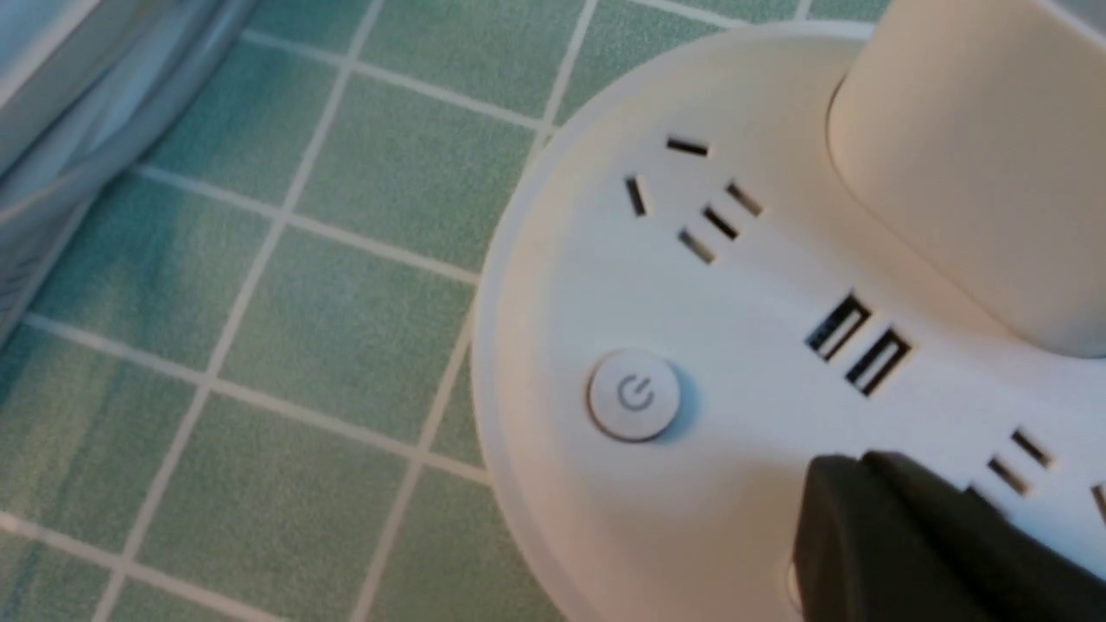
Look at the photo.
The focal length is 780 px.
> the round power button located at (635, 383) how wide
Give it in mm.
approximately 15 millimetres
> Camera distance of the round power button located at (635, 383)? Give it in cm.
approximately 13 centimetres
